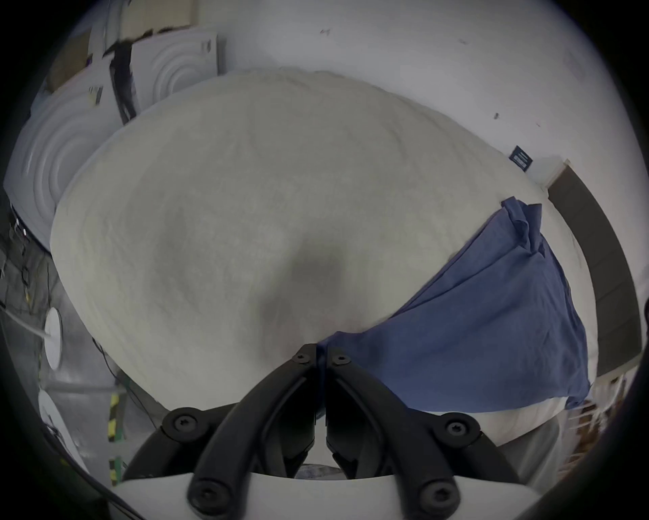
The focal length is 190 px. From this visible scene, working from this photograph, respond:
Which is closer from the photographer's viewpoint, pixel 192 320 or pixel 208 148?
pixel 192 320

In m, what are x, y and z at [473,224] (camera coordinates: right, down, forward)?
(0.222, -0.055, 0.230)

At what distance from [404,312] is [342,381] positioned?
105 millimetres

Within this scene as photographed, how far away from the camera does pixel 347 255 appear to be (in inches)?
6.74

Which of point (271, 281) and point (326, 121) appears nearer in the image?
point (271, 281)

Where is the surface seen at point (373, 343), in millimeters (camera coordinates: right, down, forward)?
(39, 65, 141)

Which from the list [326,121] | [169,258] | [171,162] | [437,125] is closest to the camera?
[169,258]

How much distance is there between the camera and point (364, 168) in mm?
234

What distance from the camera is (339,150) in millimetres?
247

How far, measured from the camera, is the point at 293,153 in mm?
230

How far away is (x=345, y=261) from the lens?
16.8 centimetres

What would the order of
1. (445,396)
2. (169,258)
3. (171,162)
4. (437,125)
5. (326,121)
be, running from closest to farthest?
(445,396) < (169,258) < (171,162) < (326,121) < (437,125)

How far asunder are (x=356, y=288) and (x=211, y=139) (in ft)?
1.021

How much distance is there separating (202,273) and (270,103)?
39.6 cm

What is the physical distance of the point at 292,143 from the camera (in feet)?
0.793

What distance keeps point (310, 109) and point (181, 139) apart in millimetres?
257

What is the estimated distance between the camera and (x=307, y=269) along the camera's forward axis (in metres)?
0.160

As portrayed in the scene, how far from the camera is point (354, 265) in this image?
0.168 meters

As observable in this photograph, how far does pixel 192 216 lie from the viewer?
0.548 feet

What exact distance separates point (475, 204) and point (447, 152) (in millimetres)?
178

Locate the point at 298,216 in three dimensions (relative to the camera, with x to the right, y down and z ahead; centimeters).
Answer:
(-2.5, -4.3, 18.3)

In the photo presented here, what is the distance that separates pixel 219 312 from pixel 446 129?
2.617 feet
